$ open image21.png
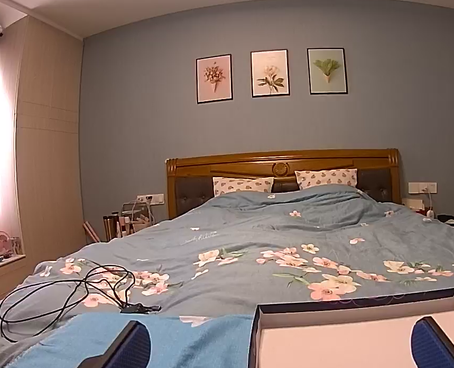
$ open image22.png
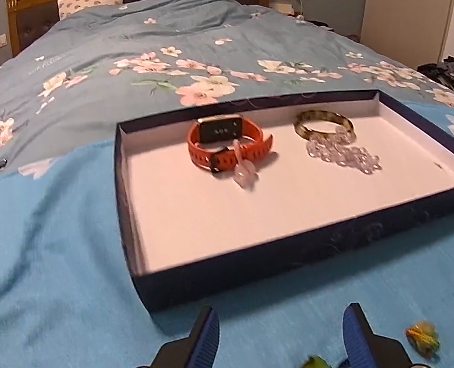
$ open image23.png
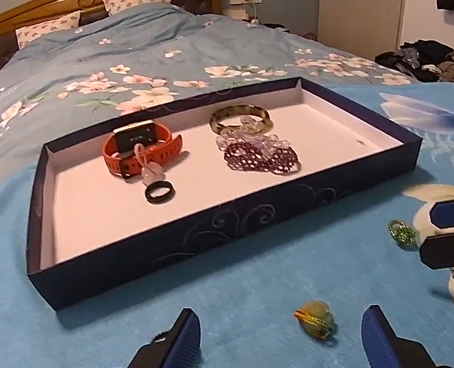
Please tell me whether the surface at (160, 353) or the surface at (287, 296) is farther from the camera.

the surface at (287, 296)

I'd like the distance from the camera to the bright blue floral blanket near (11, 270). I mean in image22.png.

0.18 m

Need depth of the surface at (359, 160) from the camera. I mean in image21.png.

2.25 m

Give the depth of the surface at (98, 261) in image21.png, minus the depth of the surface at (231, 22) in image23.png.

-0.48 m

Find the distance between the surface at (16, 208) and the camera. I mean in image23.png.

0.25 m

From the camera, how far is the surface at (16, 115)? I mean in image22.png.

0.70 m

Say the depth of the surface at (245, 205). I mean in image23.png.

0.19 m

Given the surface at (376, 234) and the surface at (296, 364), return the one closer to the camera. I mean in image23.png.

the surface at (296, 364)

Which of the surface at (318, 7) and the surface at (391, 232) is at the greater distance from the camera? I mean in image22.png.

the surface at (318, 7)

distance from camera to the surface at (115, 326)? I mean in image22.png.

0.15 m

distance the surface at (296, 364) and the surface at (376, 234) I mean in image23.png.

0.10 m

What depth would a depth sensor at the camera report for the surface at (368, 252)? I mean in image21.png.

1.06 m

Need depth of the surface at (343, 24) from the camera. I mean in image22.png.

2.32 m

